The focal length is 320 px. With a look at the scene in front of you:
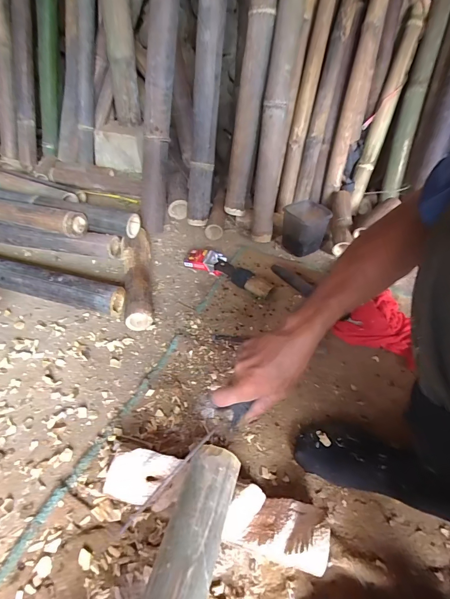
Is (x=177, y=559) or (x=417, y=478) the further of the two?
(x=417, y=478)

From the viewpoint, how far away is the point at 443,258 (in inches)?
11.08

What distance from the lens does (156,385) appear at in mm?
592

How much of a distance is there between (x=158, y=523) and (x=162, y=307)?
0.43m

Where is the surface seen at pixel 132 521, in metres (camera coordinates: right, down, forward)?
(-0.128, 0.307, 0.442)

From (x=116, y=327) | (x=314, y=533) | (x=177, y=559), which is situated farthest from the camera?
(x=116, y=327)

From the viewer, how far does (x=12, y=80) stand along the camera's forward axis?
3.897ft

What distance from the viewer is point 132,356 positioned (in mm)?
653

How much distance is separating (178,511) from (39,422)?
31.7 centimetres

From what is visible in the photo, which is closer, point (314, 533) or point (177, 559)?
point (177, 559)

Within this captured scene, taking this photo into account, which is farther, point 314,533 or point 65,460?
point 65,460

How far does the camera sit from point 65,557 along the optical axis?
0.41m

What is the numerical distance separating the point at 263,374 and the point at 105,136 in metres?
1.23

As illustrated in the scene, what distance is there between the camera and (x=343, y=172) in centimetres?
106.6

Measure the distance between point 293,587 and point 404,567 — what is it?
0.15 meters

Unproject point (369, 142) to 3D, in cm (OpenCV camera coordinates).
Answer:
(47.4, -51.4, 105.1)

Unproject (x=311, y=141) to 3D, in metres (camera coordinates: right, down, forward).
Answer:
(0.282, -0.516, 1.039)

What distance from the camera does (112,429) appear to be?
0.54m

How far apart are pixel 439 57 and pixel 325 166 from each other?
41.9cm

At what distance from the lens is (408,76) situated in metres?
1.00

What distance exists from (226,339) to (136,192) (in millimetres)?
744

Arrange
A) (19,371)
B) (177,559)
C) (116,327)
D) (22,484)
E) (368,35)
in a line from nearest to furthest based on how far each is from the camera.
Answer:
(177,559) < (22,484) < (19,371) < (116,327) < (368,35)

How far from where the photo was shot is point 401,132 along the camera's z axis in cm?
105.2
